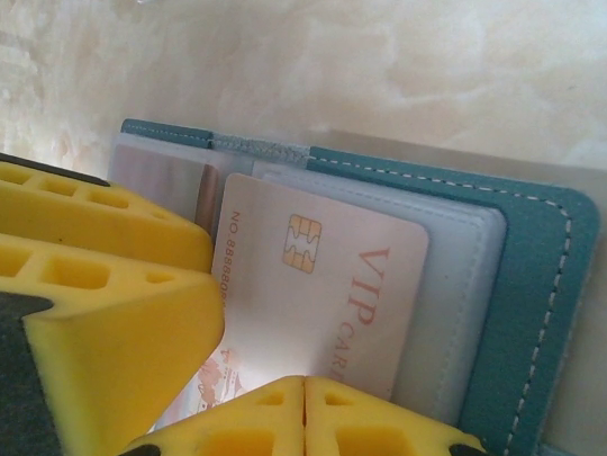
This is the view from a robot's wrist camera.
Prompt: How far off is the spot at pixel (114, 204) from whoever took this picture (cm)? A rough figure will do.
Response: 12 cm

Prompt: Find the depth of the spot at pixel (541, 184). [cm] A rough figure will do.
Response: 7 cm

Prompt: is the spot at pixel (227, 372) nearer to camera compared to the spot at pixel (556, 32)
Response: nope

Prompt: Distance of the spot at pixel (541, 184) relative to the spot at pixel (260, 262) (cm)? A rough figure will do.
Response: 6 cm

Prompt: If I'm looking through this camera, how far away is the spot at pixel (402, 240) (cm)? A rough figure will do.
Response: 8 cm

